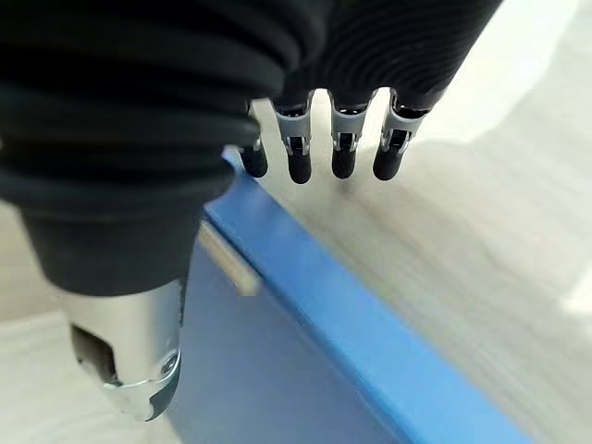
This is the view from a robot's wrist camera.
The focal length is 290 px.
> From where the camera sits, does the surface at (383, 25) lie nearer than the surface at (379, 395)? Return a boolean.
true
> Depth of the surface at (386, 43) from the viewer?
I'd estimate 7.0cm.
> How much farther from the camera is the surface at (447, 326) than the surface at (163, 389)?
It's 12.3cm farther away.
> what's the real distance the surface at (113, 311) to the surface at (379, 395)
Approximately 9.3cm.
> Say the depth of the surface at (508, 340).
Approximately 18.8cm.
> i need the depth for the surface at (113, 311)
The depth is 6.0cm.
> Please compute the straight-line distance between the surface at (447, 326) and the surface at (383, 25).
Looks like 20.5cm.
